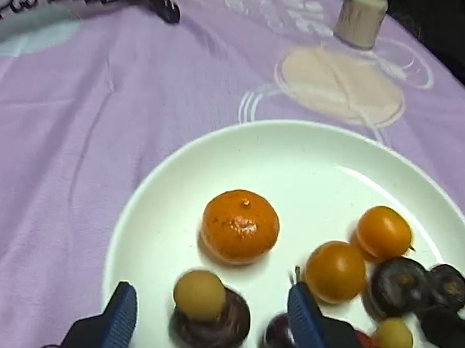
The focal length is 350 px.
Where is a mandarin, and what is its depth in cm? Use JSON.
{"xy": [239, 226], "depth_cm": 18.9}
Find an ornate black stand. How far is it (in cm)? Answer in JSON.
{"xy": [28, 3], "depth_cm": 35.5}
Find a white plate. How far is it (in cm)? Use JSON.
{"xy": [268, 146], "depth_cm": 25.3}
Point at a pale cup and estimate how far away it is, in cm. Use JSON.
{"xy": [360, 16], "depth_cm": 40.7}
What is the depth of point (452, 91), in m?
0.399
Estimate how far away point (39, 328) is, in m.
0.174
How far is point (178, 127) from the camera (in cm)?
28.9
